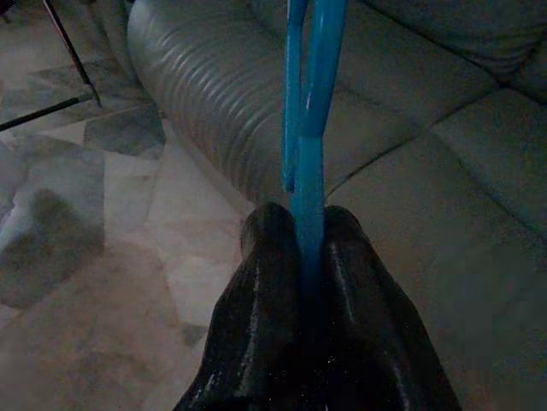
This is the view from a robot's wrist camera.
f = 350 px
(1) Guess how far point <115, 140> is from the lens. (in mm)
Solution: 948 millimetres
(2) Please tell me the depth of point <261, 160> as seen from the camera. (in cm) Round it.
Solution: 46 centimetres
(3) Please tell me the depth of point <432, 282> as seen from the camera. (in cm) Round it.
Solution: 36 centimetres
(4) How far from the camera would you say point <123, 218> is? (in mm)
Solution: 827 millimetres
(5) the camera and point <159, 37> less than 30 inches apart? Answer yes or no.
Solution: yes
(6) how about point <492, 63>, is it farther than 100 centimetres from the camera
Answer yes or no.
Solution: no
